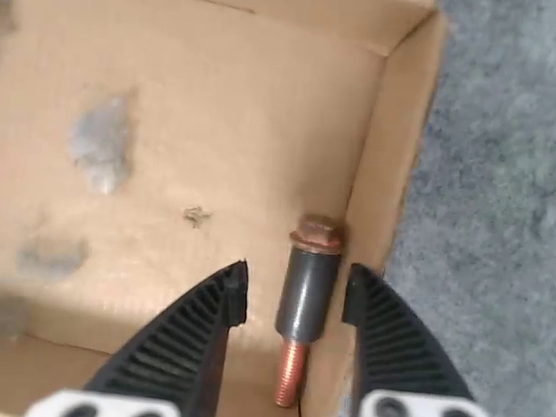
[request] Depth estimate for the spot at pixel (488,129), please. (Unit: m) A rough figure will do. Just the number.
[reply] 0.16
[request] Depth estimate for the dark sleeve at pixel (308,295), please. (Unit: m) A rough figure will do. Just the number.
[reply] 0.15
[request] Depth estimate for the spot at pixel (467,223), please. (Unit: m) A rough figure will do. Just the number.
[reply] 0.16
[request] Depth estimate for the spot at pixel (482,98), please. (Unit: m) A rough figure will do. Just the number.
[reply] 0.16
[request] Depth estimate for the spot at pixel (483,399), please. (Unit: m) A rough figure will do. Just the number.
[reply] 0.17
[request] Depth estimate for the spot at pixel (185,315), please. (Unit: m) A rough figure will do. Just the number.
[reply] 0.10
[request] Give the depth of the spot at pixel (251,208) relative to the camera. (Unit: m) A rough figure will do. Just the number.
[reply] 0.16
